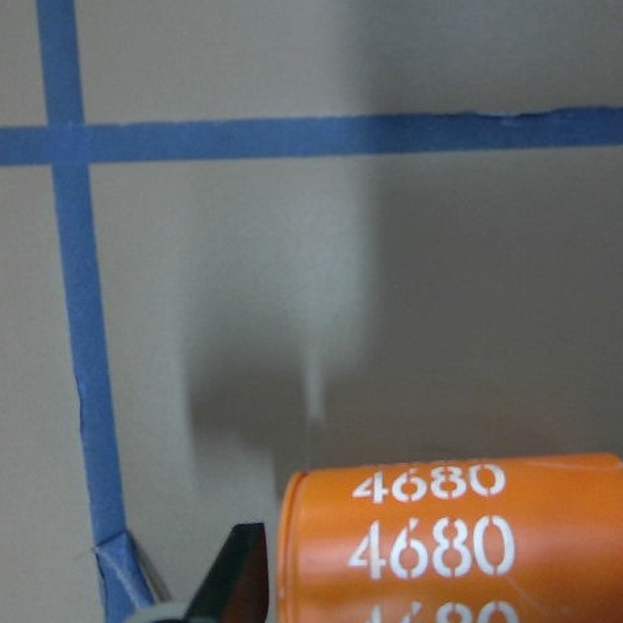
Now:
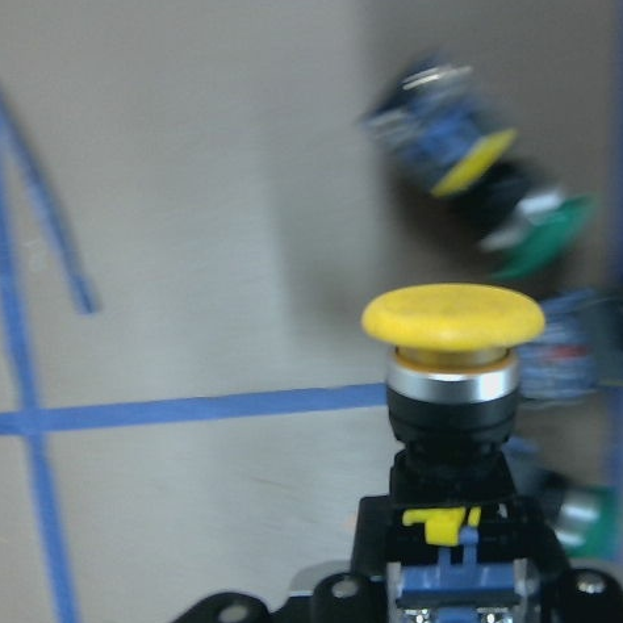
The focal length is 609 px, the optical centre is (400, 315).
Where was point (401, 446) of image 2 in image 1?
out of view
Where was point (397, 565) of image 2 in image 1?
moved
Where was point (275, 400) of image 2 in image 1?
out of view
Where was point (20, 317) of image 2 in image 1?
out of view
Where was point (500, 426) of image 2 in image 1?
moved
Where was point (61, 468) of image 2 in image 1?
out of view
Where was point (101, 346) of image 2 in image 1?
out of view
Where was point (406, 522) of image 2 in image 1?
moved
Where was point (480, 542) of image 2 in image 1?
moved
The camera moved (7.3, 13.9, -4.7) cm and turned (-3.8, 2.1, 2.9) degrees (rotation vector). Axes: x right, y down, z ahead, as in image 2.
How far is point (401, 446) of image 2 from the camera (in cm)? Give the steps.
Match in image 1: out of view, so can't triangulate
Depth by eye ≈ 26.0 cm
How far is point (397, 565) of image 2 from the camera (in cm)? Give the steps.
Match in image 1: it moved, so can't triangulate
Depth by eye ≈ 12.5 cm
